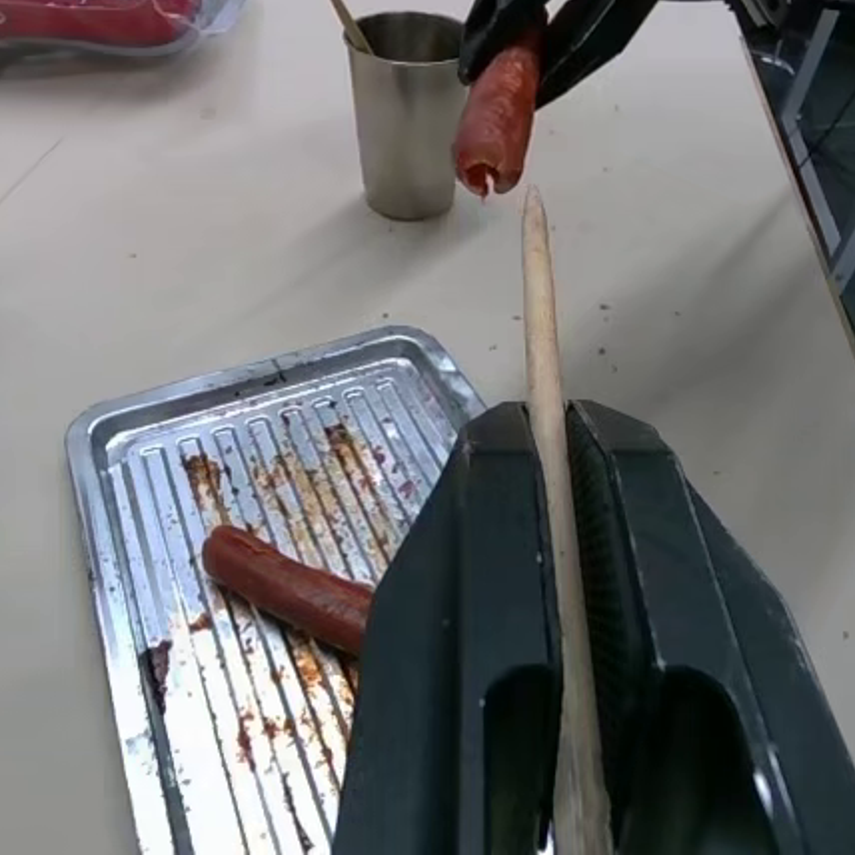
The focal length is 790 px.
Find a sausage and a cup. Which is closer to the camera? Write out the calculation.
Sausage: pixel (328, 606), depth ≈ 22.2 cm
Cup: pixel (408, 94), depth ≈ 35.4 cm
Depths: 22.2 < 35.4
Closer: sausage
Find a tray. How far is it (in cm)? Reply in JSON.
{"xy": [316, 446], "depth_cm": 28.2}
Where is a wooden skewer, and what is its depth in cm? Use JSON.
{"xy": [582, 824], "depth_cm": 6.6}
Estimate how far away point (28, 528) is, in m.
0.25
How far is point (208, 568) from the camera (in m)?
0.24
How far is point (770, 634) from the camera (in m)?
0.06
